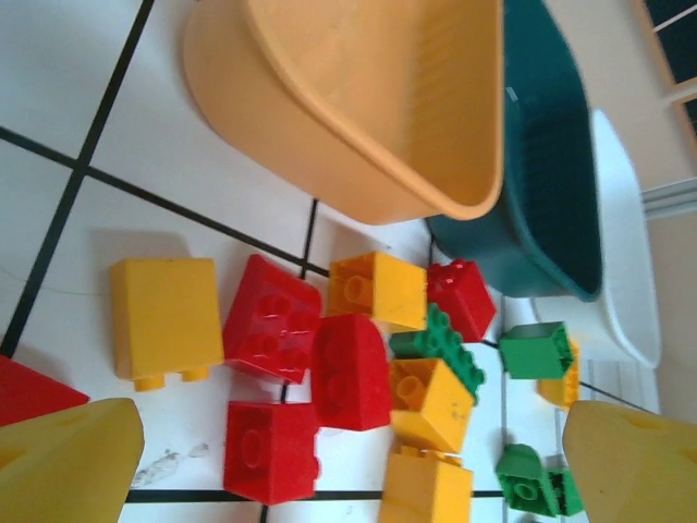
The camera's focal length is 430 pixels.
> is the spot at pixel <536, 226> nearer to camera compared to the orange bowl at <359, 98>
Nope
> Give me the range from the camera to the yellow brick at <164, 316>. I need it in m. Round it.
About 0.14m
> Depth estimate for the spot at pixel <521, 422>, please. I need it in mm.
About 332mm
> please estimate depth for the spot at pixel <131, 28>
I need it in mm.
About 167mm
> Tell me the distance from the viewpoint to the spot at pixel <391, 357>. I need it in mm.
About 239mm
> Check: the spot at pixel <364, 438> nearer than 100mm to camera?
Nope
